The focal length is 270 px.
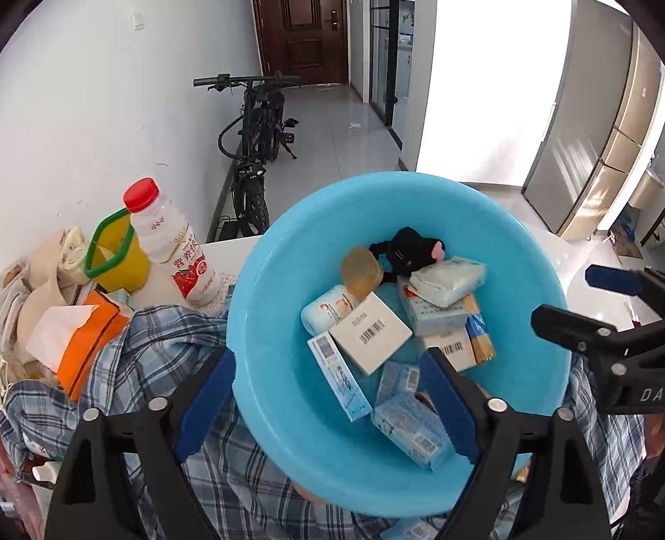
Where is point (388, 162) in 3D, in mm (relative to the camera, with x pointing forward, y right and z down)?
(1829, 413, -786)

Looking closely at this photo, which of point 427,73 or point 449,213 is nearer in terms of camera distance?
point 449,213

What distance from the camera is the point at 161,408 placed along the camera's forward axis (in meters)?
0.061

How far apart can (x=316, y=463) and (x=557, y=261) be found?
51.2 cm

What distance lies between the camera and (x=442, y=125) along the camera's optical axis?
1.170 meters

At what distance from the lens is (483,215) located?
0.777 ft

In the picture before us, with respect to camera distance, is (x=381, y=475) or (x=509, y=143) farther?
(x=509, y=143)

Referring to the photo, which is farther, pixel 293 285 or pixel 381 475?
pixel 293 285

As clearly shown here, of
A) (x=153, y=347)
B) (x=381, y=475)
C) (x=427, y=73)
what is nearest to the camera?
(x=381, y=475)

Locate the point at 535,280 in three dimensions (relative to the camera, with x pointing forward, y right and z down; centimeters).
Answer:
(21.8, 20.9, 0.9)

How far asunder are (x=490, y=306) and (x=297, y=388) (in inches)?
8.77

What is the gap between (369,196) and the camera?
0.252 meters

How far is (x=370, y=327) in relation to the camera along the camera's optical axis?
9.25 inches

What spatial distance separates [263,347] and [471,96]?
1.439 metres

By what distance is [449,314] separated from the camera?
0.762 ft

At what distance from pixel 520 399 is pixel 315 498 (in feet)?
0.730

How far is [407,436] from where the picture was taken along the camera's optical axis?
0.599ft

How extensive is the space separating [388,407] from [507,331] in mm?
153

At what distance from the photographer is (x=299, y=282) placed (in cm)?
25.1

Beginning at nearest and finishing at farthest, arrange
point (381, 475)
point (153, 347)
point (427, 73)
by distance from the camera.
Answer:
point (381, 475) < point (153, 347) < point (427, 73)

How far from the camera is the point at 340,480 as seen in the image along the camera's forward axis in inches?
5.55

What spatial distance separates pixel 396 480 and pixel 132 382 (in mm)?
251

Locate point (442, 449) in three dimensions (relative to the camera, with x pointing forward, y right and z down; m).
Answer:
(0.170, 0.090, 0.145)
